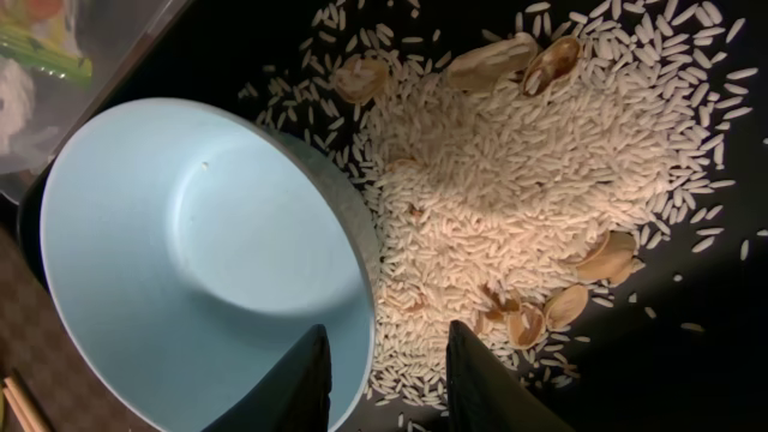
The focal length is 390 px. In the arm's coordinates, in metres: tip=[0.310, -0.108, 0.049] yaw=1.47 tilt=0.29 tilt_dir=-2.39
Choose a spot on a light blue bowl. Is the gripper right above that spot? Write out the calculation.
Light blue bowl: pixel (209, 238)
Going straight down, the gripper lands at: (413, 271)
Offset right in the picture ≈ -0.090 m
Offset up in the picture ≈ 0.006 m
Picture right, in the arm's axes = (cos(yaw), sin(yaw)) = (cos(1.47), sin(1.47)) = (0.101, 0.995)
Picture up, in the arm's axes = (-sin(yaw), cos(yaw)) = (-0.995, 0.101)
Move = offset right × picture right + offset up × picture up = -0.090 × (0.101, 0.995) + 0.006 × (-0.995, 0.101) = (-0.015, -0.089) m
Target = tip + move = (0.310, -0.108) + (-0.015, -0.089) = (0.295, -0.197) m
Distance to move = √((-0.015)² + (-0.089)²) = 0.090 m
Lined up (within 0.02 m)? 0.090 ≥ 0.02, so no
